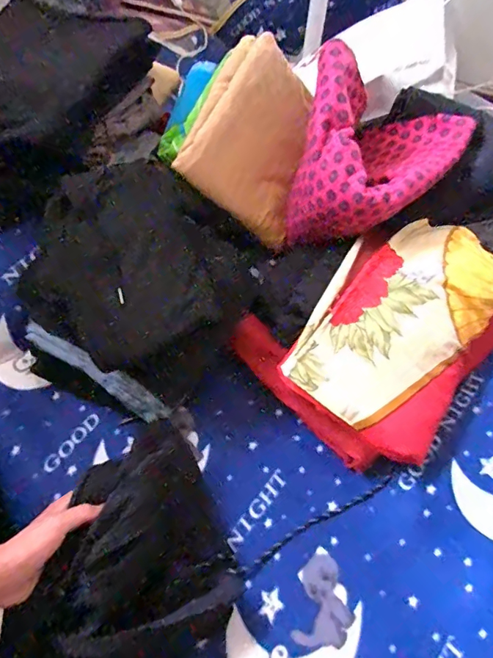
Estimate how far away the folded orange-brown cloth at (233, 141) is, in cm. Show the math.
Endpoints: (270, 32), (193, 186)
True size ≈ 28.6 cm
Size in pixels = √((270 − 193)² + (186 − 32)²) = 172 px
Focal length ≈ 450 px
Distance = focal length × true size / size in pixels = 450 × 28.6 / 172 = 74.8 cm
